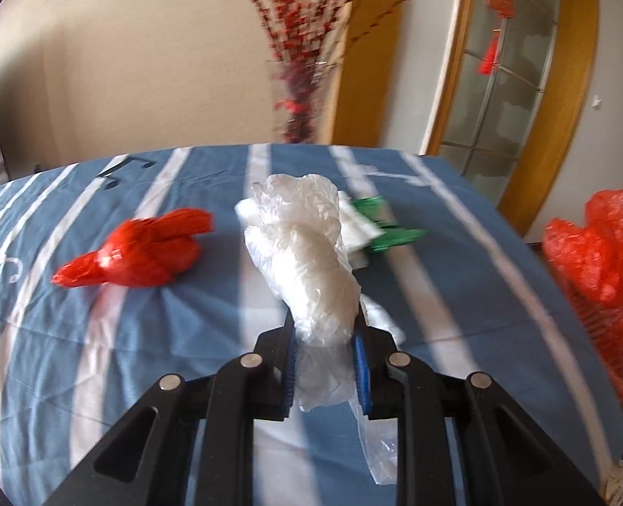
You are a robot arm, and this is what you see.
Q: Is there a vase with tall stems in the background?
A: Yes, there is.
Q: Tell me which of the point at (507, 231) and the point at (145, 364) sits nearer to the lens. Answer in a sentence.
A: That's the point at (145, 364).
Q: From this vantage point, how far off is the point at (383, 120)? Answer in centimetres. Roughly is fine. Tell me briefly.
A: Around 79 cm.
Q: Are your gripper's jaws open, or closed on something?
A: Closed on a white plastic bag.
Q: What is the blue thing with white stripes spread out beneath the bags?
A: A striped cloth.
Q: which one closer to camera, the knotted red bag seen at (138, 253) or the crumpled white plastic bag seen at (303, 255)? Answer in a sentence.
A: It's the crumpled white plastic bag.
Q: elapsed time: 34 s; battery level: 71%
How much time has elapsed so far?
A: So far, 34 seconds have elapsed.
